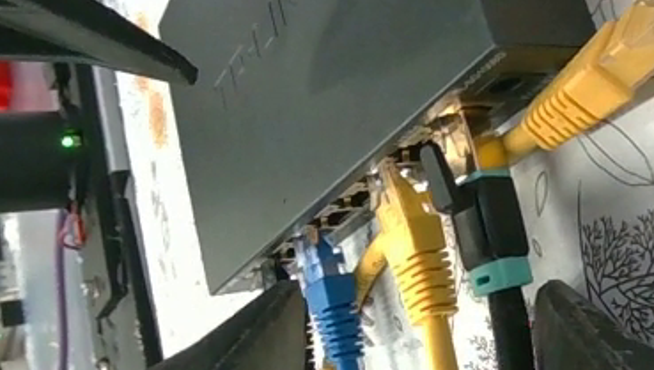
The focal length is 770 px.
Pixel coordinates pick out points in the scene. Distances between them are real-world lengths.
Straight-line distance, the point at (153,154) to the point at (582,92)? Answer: ~30.1 centimeters
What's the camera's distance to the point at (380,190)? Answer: It's roughly 16.9 centimeters from the lens.
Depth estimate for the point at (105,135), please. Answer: Close to 48.3 centimeters.
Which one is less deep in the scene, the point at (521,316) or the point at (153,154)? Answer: The point at (521,316) is nearer the lens.
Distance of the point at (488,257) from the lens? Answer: Close to 13.7 centimeters.
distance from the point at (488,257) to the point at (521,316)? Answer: The distance is about 1.3 centimeters.
